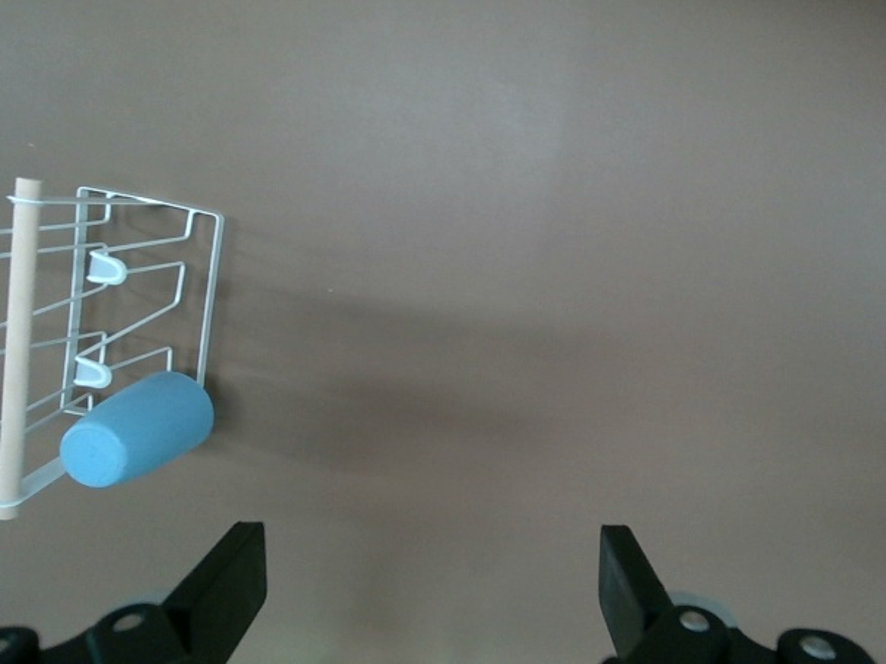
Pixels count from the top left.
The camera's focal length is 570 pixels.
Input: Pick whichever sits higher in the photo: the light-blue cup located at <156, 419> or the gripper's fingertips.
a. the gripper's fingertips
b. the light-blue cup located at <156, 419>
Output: b.
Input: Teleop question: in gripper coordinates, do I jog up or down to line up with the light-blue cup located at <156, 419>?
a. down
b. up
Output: a.
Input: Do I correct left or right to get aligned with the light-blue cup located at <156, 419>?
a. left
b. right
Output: a.
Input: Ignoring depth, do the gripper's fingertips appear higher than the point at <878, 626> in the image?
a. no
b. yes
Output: b.
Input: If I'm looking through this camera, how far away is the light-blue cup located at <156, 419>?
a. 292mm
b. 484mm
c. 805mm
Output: b.
